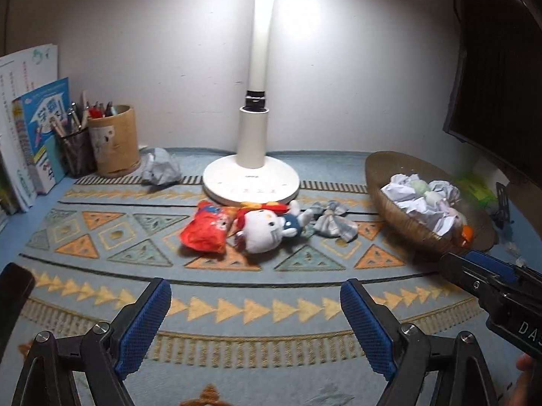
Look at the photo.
The woven basket appears at a camera distance of 15 inches.
Edge to edge, the red snack packet at 204,234 spans 2 inches.
